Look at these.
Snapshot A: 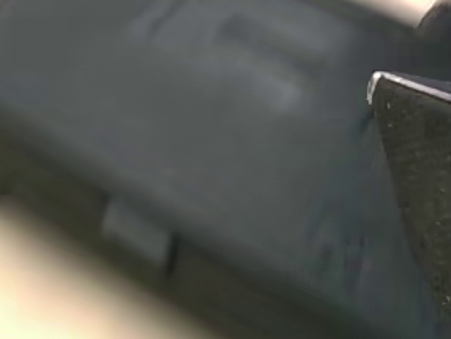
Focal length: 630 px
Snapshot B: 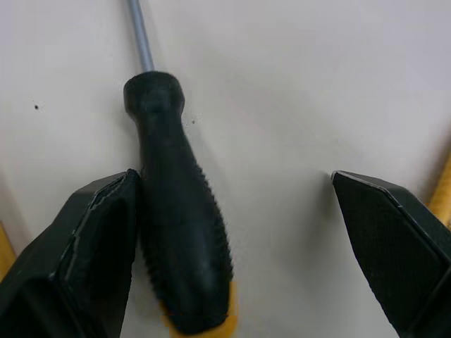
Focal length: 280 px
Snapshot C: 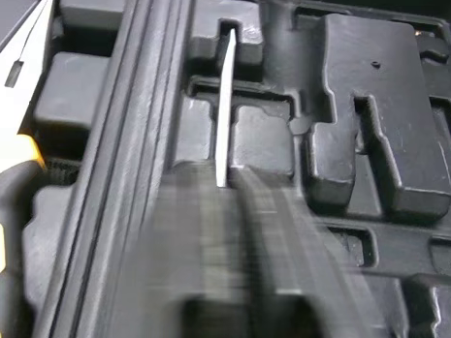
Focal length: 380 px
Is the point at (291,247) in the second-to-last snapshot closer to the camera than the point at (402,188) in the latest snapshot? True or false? true
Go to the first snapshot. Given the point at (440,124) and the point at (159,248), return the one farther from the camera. point at (159,248)
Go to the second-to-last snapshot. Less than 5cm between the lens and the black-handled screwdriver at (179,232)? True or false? false
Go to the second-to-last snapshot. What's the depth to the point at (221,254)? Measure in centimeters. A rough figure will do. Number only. 8
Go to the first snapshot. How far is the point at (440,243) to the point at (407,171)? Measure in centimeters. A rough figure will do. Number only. 1
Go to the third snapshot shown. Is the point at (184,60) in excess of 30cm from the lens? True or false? false
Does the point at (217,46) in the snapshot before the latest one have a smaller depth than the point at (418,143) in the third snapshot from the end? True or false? false
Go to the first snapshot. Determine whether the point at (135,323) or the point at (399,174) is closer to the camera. point at (399,174)
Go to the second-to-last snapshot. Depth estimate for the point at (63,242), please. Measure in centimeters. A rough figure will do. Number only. 6
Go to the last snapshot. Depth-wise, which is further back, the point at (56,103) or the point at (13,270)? point at (56,103)
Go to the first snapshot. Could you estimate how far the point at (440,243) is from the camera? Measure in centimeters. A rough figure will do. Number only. 9
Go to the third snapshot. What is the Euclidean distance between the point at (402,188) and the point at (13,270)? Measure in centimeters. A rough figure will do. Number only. 11
